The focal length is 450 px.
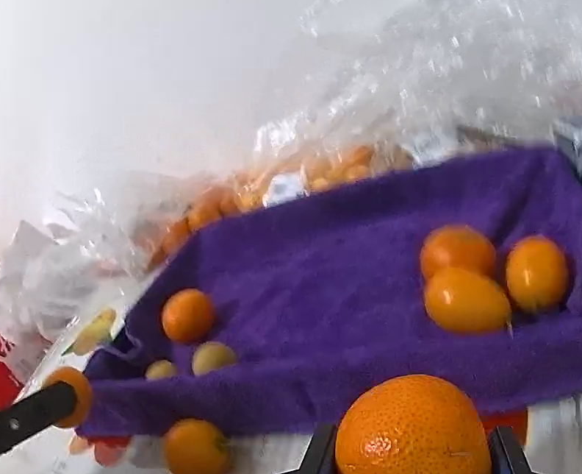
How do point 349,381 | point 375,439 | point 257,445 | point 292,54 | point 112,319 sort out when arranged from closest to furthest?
point 375,439 → point 349,381 → point 257,445 → point 112,319 → point 292,54

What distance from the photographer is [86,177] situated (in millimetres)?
702

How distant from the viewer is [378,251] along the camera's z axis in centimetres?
31.4

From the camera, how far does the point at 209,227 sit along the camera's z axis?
0.431m

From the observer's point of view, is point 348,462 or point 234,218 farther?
point 234,218

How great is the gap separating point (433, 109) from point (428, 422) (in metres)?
0.373

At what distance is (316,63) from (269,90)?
0.068 m

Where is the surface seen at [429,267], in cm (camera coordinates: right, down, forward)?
(7.4, 1.6, 23.4)

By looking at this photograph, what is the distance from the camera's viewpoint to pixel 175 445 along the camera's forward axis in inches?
8.03

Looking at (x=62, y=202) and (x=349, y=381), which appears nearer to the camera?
(x=349, y=381)

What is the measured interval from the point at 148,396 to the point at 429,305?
166 millimetres

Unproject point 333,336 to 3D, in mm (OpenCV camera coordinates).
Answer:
(24, 57, 254)

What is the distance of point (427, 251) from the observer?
0.780 feet

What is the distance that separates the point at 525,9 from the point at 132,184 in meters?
0.439

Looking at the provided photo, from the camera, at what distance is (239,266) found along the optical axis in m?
0.397

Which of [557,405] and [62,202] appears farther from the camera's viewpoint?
[62,202]

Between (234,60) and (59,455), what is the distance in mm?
453

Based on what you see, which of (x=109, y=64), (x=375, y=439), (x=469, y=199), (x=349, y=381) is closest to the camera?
(x=375, y=439)

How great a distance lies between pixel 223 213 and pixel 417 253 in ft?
1.015

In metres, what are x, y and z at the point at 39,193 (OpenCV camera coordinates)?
(-0.483, -0.102, 0.763)

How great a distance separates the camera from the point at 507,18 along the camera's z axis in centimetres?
37.9

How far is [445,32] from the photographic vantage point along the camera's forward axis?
16.19 inches

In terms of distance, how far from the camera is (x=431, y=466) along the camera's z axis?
81 mm
